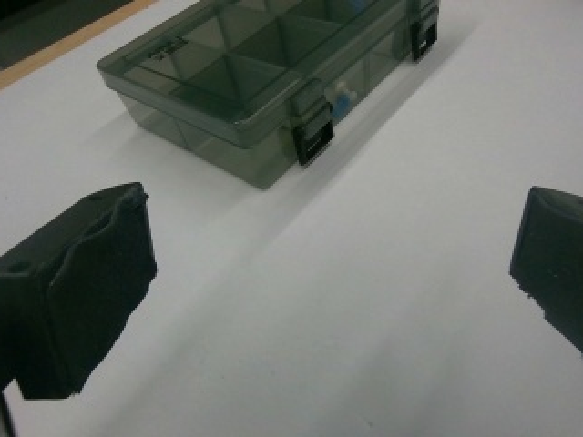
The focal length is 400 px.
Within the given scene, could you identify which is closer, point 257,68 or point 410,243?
point 410,243

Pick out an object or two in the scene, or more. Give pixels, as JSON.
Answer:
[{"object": "box", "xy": [266, 75]}]

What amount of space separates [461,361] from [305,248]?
0.08 metres

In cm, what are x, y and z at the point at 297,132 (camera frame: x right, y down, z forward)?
(0.3, -4.3, 19.9)

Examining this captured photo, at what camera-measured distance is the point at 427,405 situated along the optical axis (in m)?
0.13

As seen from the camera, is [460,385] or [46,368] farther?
[460,385]

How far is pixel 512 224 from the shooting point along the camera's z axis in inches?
6.78

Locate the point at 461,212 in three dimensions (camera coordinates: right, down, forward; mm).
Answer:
(80, -3, 182)

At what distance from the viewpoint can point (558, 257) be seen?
0.260 ft

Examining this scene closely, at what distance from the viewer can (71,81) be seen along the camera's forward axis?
0.34m

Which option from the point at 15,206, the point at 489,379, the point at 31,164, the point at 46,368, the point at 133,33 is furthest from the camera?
the point at 133,33

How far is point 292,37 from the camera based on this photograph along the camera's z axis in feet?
0.83

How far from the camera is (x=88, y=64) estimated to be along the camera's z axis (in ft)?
1.18

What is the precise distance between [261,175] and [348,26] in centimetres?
9.8

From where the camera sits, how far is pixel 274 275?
0.18m

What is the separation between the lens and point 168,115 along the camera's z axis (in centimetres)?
22.1

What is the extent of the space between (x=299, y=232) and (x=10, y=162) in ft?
0.73

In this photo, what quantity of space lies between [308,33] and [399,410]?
0.21 m
